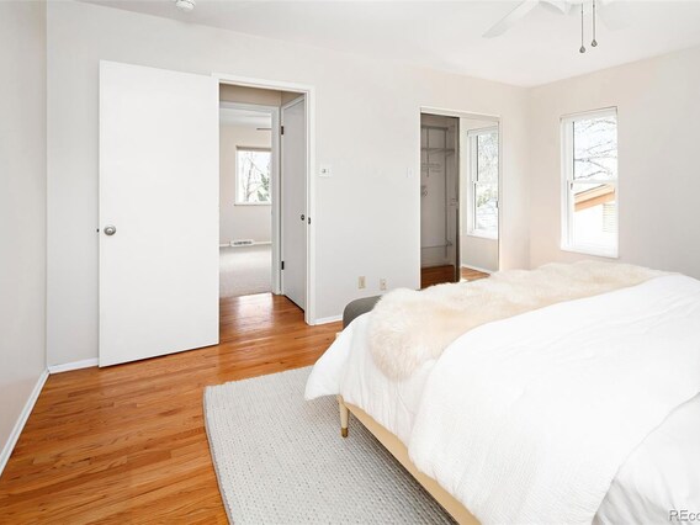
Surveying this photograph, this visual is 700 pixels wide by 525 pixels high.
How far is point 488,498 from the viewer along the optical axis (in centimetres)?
106

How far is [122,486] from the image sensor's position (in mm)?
1730

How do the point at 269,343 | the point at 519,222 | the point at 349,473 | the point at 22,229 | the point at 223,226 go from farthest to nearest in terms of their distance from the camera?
the point at 223,226, the point at 519,222, the point at 269,343, the point at 22,229, the point at 349,473

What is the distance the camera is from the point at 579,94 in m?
4.49

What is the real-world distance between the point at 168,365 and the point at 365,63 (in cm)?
303

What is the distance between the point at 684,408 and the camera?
1007 millimetres

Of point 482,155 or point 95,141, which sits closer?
point 95,141

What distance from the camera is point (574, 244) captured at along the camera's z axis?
4.79 metres

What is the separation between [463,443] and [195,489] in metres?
1.16

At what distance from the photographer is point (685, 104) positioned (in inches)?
145

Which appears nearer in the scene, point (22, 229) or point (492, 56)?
point (22, 229)

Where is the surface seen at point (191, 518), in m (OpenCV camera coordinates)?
(-0.58, 0.93, 1.55)

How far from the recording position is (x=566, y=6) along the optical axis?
2360 mm

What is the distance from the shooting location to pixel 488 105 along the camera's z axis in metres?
4.70

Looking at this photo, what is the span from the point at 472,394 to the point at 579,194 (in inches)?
171

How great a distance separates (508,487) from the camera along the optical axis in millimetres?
1011

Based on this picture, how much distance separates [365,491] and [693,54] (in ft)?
14.3

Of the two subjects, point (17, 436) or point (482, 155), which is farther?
point (482, 155)

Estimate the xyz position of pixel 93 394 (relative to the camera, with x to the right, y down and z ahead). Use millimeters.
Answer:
(-1524, 786, 2535)

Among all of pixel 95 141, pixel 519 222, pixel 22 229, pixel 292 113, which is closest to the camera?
pixel 22 229

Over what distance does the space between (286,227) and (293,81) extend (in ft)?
5.31

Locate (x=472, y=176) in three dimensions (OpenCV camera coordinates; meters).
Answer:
(1.78, -1.24, 6.16)

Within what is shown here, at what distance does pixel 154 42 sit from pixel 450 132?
307 cm
